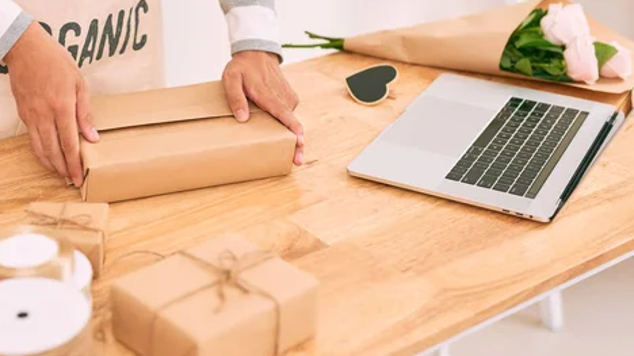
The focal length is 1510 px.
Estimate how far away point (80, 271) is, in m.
1.45
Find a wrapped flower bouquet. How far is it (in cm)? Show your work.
Location: (562, 48)
Opposite edges: (510, 38), (630, 61)
Size in pixels = √((630 - 510)² + (61 - 38)²) = 122 px
Actual size ≈ 16.0 cm
Distance from the camera = focal length × actual size / size in pixels = 1510 × 16.0 / 122 = 198.0 cm
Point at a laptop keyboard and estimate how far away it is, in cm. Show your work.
Location: (519, 148)
Opposite edges: (453, 180), (579, 110)
Size in pixels = √((579 - 453)² + (180 - 110)²) = 144 px
Actual size ≈ 17.2 cm
Distance from the camera = focal length × actual size / size in pixels = 1510 × 17.2 / 144 = 180.4 cm
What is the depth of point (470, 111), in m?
1.89
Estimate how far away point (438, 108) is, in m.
1.90
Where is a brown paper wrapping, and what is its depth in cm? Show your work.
Location: (179, 145)
Opposite edges: (81, 150), (293, 137)
Size in pixels = √((293 - 81)² + (150 - 137)²) = 212 px
Actual size ≈ 24.0 cm
Distance from the camera = focal length × actual size / size in pixels = 1510 × 24.0 / 212 = 170.9 cm
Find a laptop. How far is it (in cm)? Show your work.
Location: (492, 145)
Opposite edges: (348, 167), (611, 137)
Size in pixels = √((611 - 348)² + (167 - 137)²) = 265 px
Actual size ≈ 31.5 cm
Distance from the camera = focal length × actual size / size in pixels = 1510 × 31.5 / 265 = 179.5 cm
